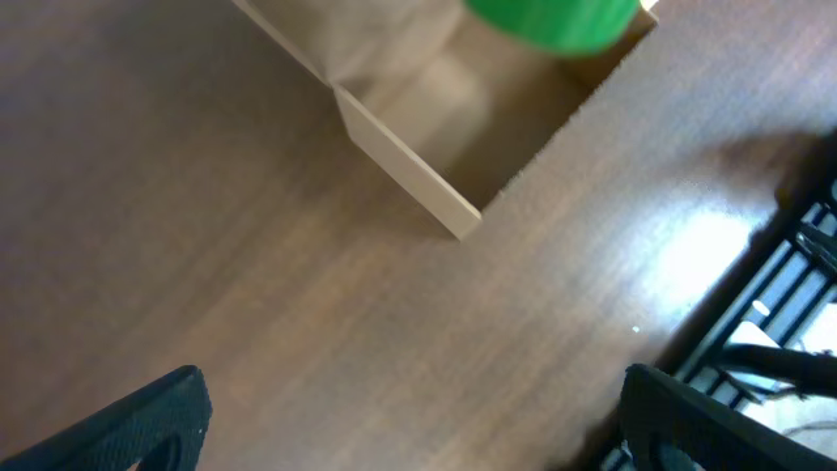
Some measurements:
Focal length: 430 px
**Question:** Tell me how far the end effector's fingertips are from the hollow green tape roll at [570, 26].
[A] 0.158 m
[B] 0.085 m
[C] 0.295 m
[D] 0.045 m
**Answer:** A

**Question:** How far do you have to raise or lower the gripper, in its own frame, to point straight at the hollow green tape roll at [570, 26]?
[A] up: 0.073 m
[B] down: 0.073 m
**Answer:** A

